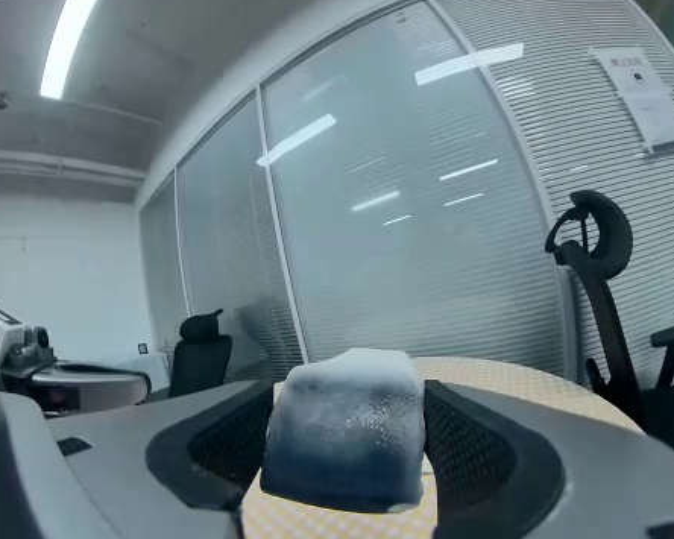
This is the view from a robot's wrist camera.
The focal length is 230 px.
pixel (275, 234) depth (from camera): 113.7 centimetres.
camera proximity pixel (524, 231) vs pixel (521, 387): Pixel (521, 387).
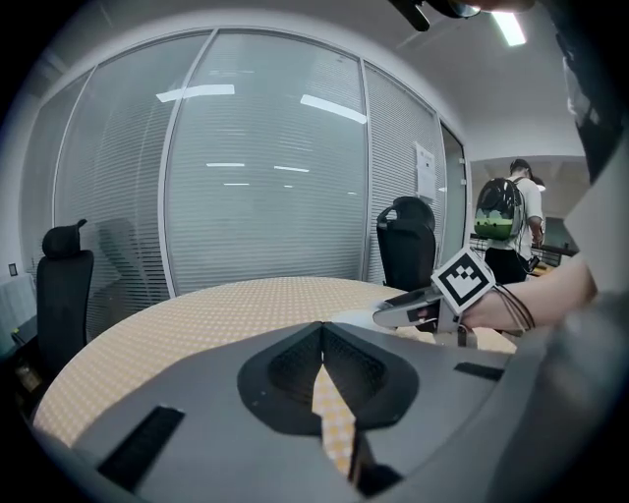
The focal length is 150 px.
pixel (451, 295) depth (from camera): 15.2 centimetres.
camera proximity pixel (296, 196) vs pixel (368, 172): Pixel (296, 196).
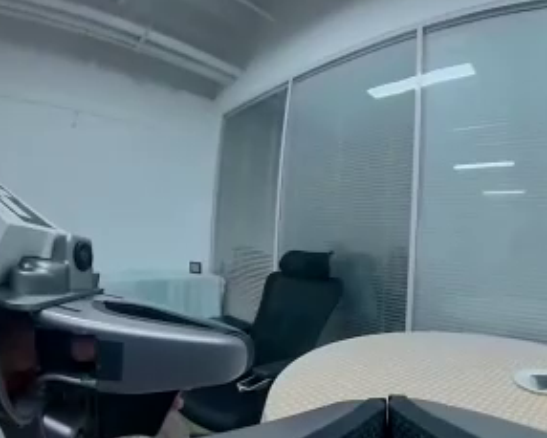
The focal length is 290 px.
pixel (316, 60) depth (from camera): 202.7 centimetres.
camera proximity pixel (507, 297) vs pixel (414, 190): Pixel (507, 297).
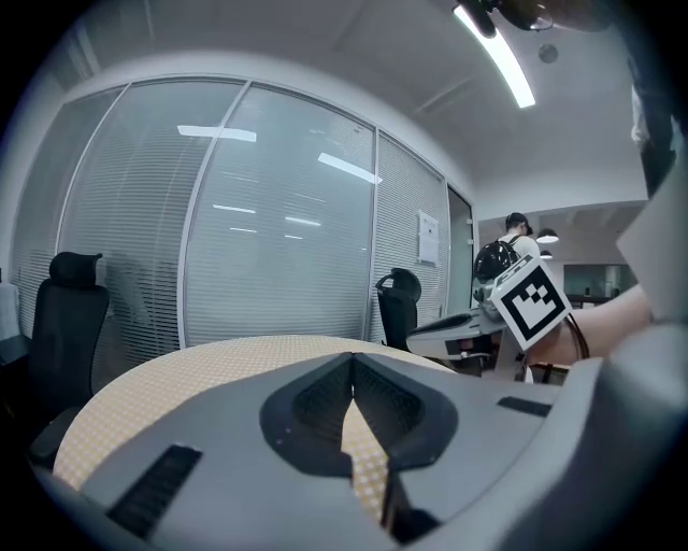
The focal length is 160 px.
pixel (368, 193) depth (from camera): 110.1 centimetres.
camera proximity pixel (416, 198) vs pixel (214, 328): Pixel (214, 328).
